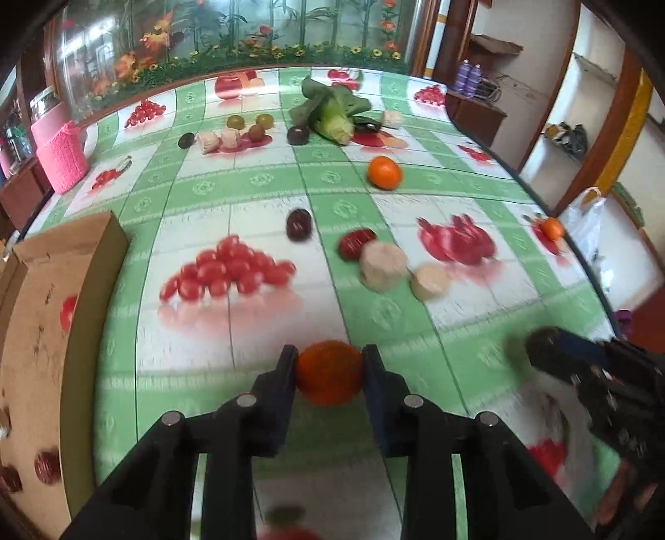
### Do you see an orange tangerine anywhere? Return a boolean.
true

### The point at (x=134, y=236) — depth?
0.174 m

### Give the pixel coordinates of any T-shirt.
no T-shirt visible

